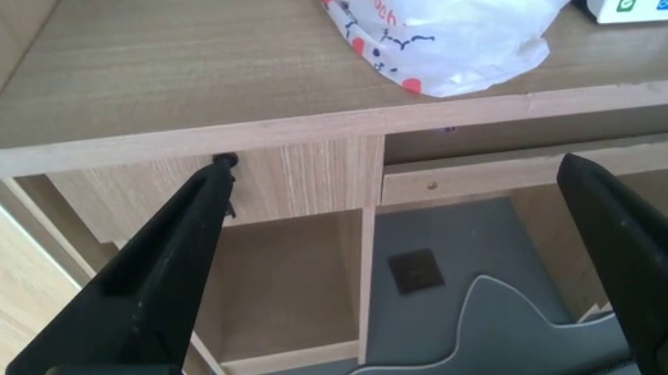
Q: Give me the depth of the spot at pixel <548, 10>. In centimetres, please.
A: 35.0cm
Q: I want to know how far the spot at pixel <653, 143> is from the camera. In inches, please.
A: 18.1in
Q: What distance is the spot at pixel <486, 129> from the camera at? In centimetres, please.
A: 46.1cm
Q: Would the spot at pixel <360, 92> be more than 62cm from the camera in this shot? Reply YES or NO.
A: NO
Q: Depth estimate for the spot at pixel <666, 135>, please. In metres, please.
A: 0.467m
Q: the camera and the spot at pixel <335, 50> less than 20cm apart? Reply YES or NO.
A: NO
